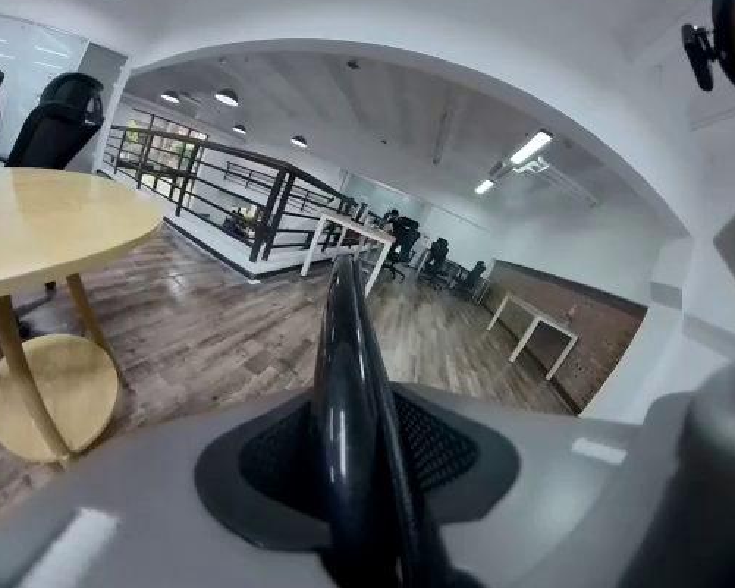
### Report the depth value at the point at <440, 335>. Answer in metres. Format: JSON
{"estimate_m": 2.504}

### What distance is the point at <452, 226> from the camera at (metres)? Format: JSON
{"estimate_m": 5.449}

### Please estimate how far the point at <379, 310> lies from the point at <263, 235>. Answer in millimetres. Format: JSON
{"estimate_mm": 1386}

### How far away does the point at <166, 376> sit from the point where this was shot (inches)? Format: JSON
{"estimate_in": 26.6}

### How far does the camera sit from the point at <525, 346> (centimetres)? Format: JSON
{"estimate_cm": 338.1}

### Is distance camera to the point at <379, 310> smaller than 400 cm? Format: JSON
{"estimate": true}

